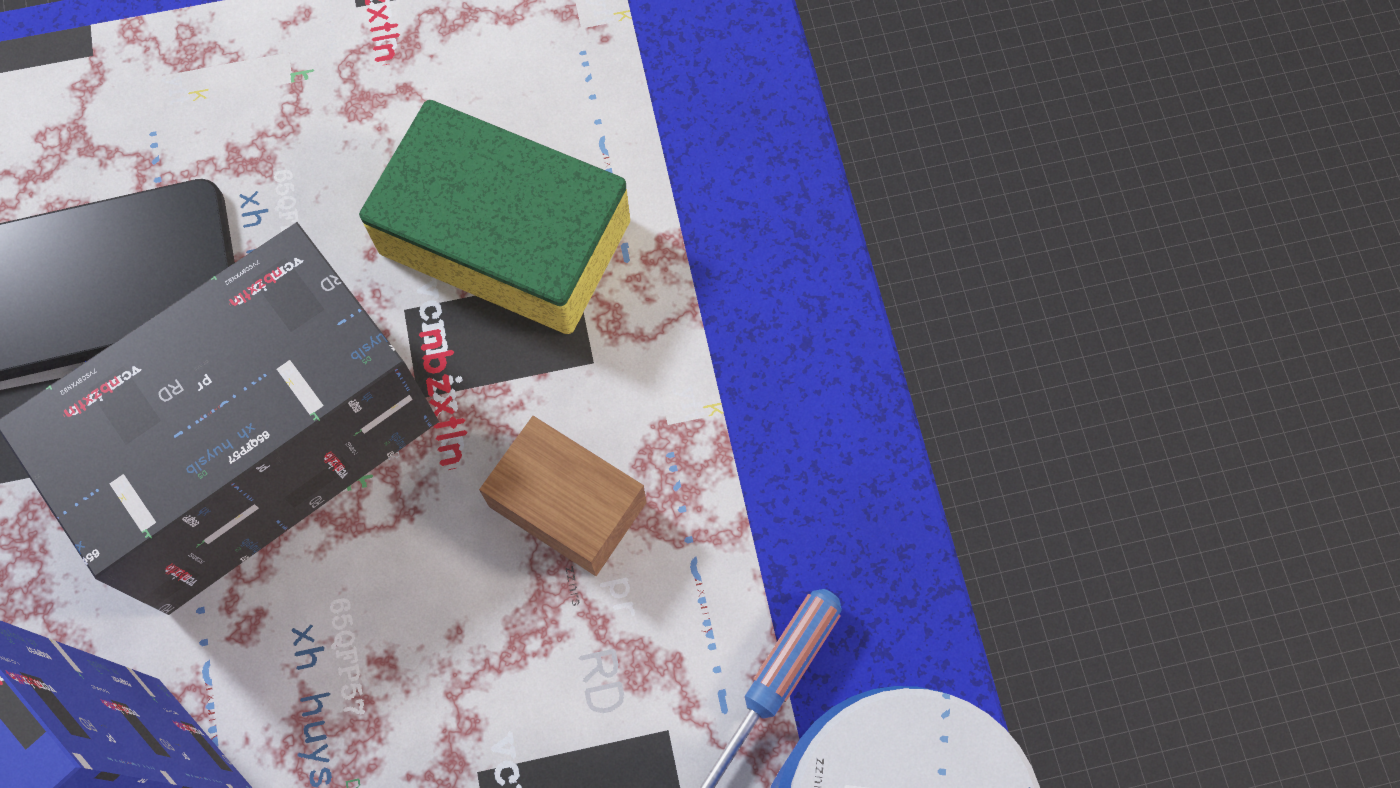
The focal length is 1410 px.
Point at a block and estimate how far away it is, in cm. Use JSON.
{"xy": [564, 495], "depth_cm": 54.1}
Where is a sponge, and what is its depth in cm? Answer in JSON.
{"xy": [497, 215], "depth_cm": 56.9}
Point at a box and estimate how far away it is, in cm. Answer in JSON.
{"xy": [218, 424], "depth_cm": 50.4}
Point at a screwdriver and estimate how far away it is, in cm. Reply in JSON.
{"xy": [782, 670], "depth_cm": 53.2}
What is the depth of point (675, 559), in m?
0.56
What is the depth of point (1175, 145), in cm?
161.1
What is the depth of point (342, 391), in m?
0.51
